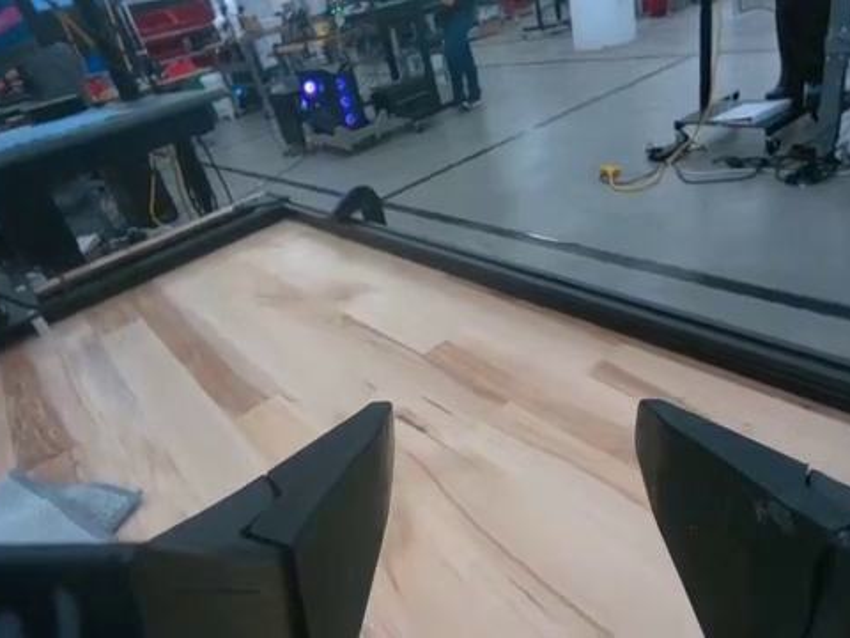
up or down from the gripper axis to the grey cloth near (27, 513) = down
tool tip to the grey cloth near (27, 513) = 14.9 inches
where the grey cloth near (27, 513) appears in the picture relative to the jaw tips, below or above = below
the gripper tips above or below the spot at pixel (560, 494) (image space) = above
